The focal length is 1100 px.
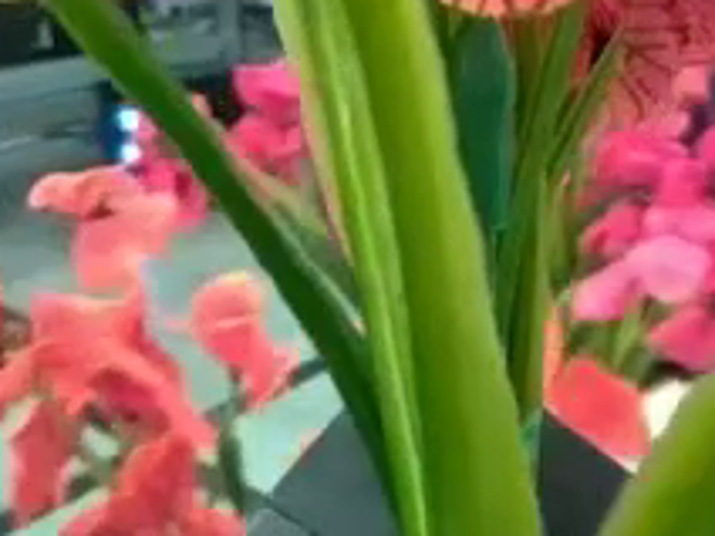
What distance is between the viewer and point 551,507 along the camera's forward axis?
0.076 metres

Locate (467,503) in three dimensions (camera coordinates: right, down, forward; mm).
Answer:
(7, 15, 71)

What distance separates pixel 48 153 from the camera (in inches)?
145.40

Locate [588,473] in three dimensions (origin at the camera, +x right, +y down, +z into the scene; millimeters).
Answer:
(17, 15, 82)

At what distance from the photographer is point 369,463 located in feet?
0.268

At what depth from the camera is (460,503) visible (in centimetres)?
7.1

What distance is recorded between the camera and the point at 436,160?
0.070 meters

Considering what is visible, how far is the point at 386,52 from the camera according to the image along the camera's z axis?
69 millimetres

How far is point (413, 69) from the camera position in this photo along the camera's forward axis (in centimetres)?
6.9

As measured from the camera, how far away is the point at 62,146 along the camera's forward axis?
12.190 feet

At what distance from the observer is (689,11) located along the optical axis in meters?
0.099
